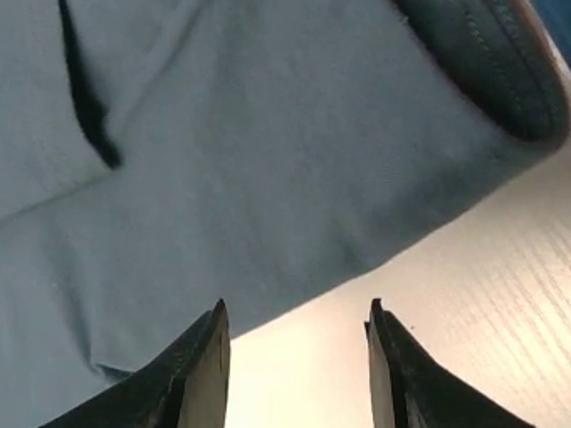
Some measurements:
Query: Please verify whether the lens is less than 15 inches from point (230, 135). (Y/N)
Result: Y
Query: Which is closer to where the photo was taken from, point (528, 136) or point (204, 220)?
Result: Point (528, 136)
Query: What's the depth to point (121, 328)?
Result: 10.4 inches
Query: the depth at point (514, 192)?
Result: 6.6 inches
Query: Say how far point (230, 135) is from point (81, 381).
Result: 6.2 inches
Query: Which is the more distant of point (523, 183) and point (81, 381)?
Result: Point (81, 381)
Query: Taking depth into account, what's the distance between point (121, 328) and point (528, 136)?
Result: 6.9 inches
